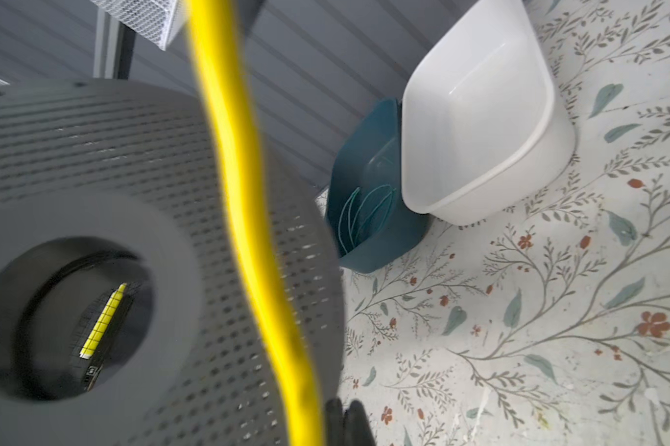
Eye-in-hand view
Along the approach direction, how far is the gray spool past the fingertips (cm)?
6.5
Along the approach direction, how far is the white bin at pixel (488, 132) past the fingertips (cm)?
32.7
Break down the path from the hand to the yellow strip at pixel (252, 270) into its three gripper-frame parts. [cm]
1.5 left; 5.6 up; 1.3 back
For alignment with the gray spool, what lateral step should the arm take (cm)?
12.3 left
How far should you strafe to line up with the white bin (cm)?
17.0 right
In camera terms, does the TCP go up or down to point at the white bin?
up
